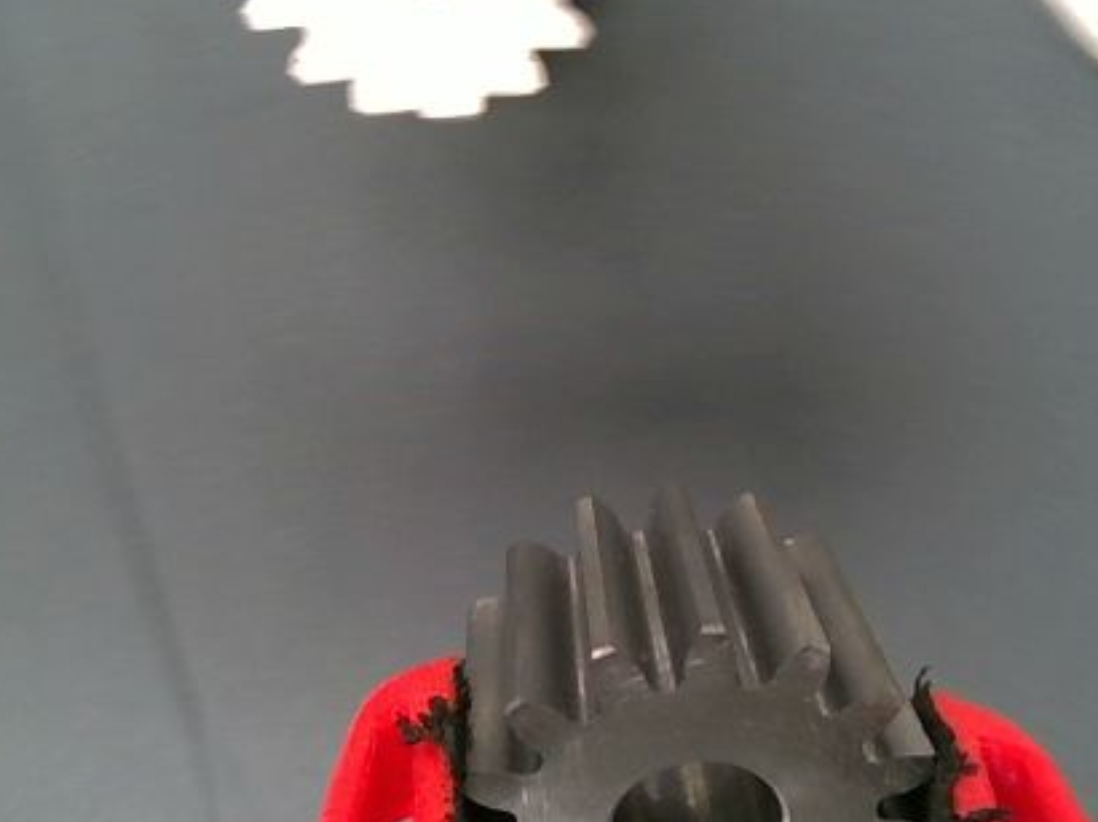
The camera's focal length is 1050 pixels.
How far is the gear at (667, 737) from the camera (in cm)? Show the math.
Actual size ~ 3.7 cm
Edges: (472, 737), (925, 737)
Apparent size = 925 - 472 = 453 px
Distance from the camera = focal length * actual size / apparent size = 1050 * 3.7 / 453 = 8.6 cm
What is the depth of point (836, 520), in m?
0.230
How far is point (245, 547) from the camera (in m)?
0.227
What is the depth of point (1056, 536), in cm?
23.4
